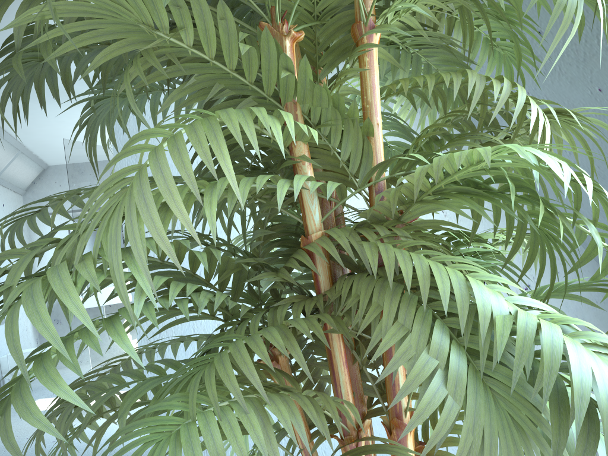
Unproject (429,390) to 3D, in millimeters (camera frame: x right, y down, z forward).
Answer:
(102, 132, 429)

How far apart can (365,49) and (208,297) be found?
1.18ft

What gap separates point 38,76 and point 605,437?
0.72m

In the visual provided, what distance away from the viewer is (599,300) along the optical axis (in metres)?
2.01

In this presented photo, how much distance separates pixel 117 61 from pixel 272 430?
21.7 inches

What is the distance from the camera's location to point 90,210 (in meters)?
0.47

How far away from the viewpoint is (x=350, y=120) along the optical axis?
62cm

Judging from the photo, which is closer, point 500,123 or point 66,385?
point 66,385

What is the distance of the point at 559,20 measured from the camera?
1.36 meters

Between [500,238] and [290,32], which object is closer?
[290,32]

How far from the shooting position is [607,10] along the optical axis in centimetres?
66

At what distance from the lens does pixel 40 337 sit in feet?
5.20

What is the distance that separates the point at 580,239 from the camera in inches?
28.5

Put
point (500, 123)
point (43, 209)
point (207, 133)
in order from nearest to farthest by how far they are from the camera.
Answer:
point (207, 133), point (43, 209), point (500, 123)

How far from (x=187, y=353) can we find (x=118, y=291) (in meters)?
1.27

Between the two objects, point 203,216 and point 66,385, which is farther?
point 203,216

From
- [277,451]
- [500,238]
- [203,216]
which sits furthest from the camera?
[500,238]

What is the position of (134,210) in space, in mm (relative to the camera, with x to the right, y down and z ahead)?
(-139, -14, 433)

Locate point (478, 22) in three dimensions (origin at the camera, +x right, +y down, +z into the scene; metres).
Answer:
(0.27, -0.32, 0.81)

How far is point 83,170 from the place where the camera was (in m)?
1.65

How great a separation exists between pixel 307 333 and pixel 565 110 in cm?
51

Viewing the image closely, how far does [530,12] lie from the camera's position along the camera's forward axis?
1.40 m

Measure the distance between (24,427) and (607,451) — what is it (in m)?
1.65
